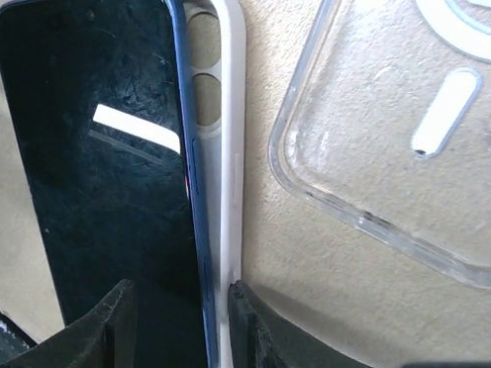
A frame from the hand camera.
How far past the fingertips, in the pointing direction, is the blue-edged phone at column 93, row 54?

4.4cm

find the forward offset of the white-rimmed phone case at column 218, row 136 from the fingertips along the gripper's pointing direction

3.0cm

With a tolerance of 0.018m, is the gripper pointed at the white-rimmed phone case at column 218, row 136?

Nope

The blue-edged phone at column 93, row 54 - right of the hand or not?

Nope

